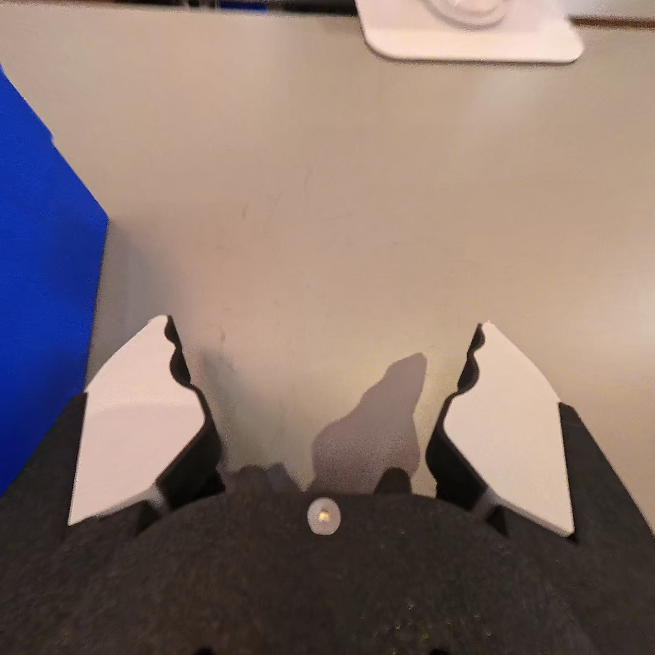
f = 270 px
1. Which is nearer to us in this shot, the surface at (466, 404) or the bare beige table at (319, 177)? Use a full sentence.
Out of the surface at (466, 404) and the bare beige table at (319, 177), closest to the camera is the surface at (466, 404).
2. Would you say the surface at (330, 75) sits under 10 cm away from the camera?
Nope.
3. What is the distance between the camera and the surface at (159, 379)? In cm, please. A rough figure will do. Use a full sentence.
Relative to the camera, the surface at (159, 379) sits at a depth of 8 cm.
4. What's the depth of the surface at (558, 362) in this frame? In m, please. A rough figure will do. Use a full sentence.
From the viewpoint of this photo, the surface at (558, 362) is 0.18 m away.
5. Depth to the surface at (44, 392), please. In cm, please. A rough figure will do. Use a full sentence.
Looking through the camera, the surface at (44, 392) is about 12 cm away.
